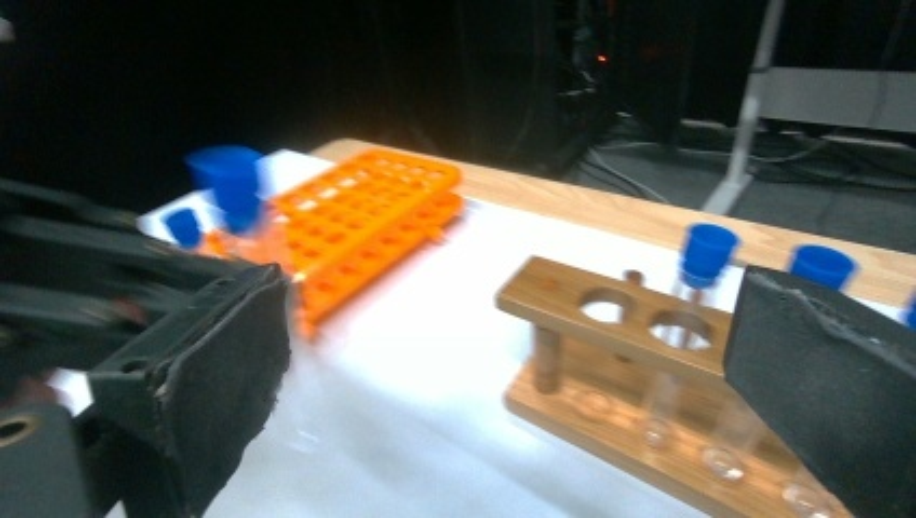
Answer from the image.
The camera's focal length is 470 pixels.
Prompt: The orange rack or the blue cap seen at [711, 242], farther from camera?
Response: orange rack

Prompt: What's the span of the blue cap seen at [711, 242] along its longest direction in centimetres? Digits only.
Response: 2.1

